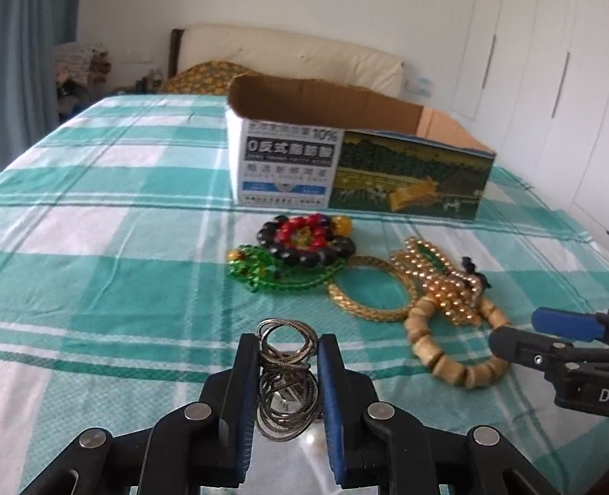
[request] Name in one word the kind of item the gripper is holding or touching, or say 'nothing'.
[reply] Jewelry
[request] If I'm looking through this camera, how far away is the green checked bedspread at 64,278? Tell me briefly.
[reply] 189 millimetres.
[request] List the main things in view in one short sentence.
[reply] A bed with a checked cover, an open cardboard box, beaded bracelets, a gold-coloured bangle, a bundle of metallic loops, white cupboards and a blue curtain are in view.
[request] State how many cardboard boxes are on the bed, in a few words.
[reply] One cardboard box
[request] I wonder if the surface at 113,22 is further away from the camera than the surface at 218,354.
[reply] Yes.
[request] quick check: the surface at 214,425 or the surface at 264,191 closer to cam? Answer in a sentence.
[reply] It looks like the surface at 214,425 is nearer.
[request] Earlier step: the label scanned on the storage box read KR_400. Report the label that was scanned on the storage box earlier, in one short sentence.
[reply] The scanned label read KR_400.
